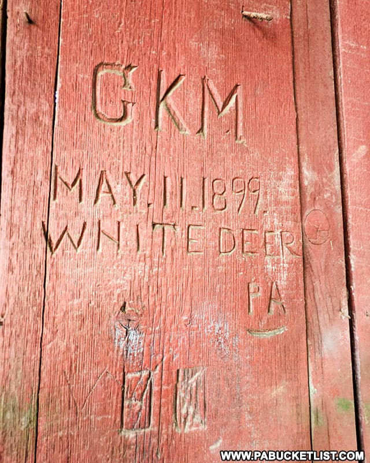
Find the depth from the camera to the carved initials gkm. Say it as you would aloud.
sixty-eight centimetres

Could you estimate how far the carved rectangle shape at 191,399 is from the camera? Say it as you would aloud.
sixty-four centimetres

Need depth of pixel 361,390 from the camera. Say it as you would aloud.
sixty-seven centimetres

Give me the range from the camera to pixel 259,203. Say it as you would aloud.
sixty-eight centimetres

